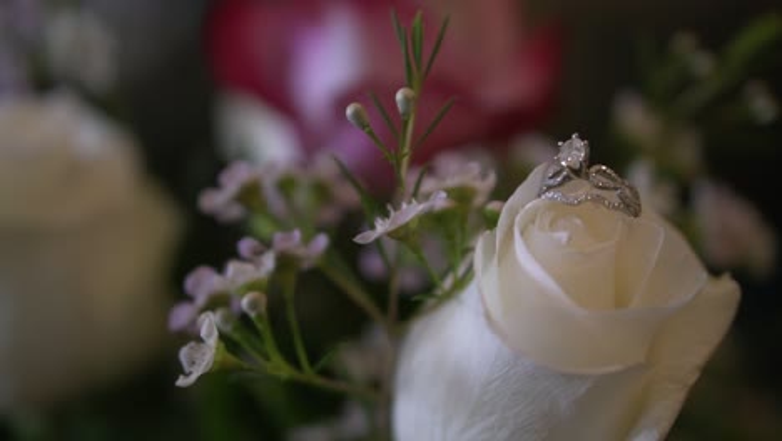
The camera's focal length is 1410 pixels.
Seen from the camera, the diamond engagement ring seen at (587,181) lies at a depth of 10.6 in.
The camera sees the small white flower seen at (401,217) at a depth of 10.5 in.
